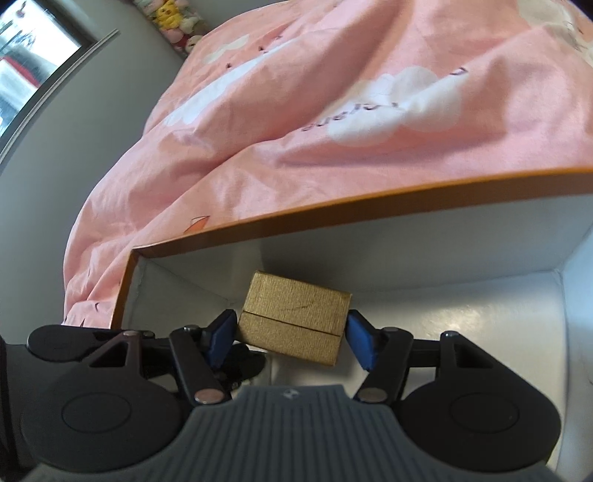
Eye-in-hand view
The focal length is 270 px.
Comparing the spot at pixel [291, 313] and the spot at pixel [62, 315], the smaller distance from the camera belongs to the spot at pixel [291, 313].
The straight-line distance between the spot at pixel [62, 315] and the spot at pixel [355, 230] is 135.8 cm.
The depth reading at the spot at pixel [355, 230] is 12.2 cm.
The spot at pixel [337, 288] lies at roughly 19.7 cm from the camera.
